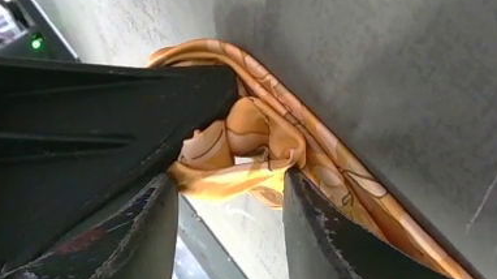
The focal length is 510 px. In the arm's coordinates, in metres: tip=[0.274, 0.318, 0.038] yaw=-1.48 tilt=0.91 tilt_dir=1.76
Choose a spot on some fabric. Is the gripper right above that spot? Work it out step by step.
Fabric: at (271, 134)
Going straight down, the gripper lands at: (231, 178)
Offset right in the picture: about -0.001 m
Offset up in the picture: about 0.007 m
Picture right, in the arm's axes = (cos(yaw), sin(yaw)) = (cos(-1.48), sin(-1.48)) = (0.091, -0.996)
Picture up, in the arm's axes = (-sin(yaw), cos(yaw)) = (0.996, 0.091)
Move = offset right * picture right + offset up * picture up = -0.001 * (0.091, -0.996) + 0.007 * (0.996, 0.091) = (0.007, 0.002) m
Goal = tip + move = (0.274, 0.318) + (0.007, 0.002) = (0.281, 0.320) m
Distance to move = sqrt(0.007^2 + 0.002^2) = 0.007 m
Lined up (within 0.02 m)? 0.007 < 0.02, so yes
